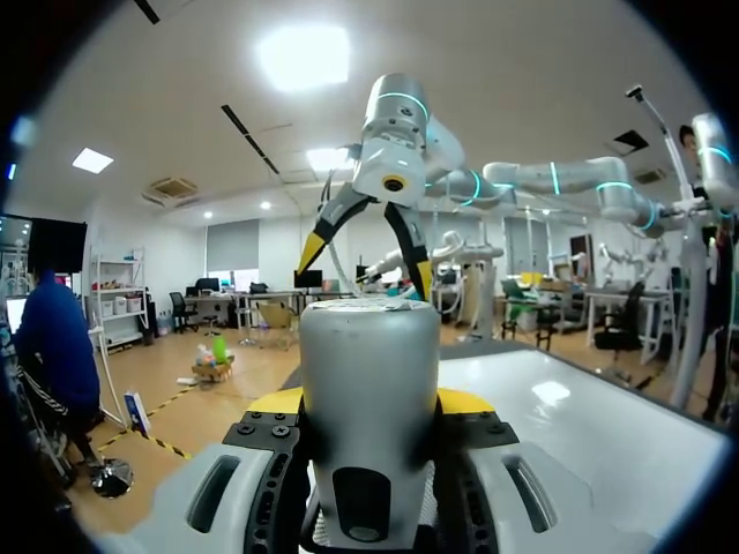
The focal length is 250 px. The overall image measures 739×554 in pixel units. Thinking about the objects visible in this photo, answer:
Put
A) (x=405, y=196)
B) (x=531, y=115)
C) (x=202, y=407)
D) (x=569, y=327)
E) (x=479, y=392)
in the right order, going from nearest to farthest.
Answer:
(x=405, y=196)
(x=479, y=392)
(x=202, y=407)
(x=531, y=115)
(x=569, y=327)

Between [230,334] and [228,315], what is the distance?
557 mm

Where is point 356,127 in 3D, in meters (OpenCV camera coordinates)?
(-0.213, -1.742, 2.278)

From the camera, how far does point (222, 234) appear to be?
4.743 m

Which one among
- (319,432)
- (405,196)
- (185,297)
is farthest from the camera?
(185,297)

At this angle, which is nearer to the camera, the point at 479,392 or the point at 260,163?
the point at 479,392

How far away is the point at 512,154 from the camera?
2.609 metres

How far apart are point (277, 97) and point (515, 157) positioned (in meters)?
3.052

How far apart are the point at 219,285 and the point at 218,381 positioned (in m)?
3.434

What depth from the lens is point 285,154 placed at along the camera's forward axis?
2.679 m

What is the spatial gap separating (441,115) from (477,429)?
108.53 inches

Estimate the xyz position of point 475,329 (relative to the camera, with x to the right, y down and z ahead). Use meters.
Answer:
(0.986, 0.433, 2.259)

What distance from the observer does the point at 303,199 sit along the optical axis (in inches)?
166.15

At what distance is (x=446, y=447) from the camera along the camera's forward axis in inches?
2.37

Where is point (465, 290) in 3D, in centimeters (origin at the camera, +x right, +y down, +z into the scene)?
(169.2, 8.3, 437.3)

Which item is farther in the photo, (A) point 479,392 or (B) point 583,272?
(B) point 583,272

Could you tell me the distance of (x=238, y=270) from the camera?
4.803 meters

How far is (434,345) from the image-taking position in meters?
0.079

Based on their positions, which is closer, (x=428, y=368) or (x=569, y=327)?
(x=428, y=368)

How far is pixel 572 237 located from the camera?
4.181 meters

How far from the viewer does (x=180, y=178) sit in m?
2.526

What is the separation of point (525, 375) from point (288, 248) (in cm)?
520.0

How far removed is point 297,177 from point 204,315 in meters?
3.573
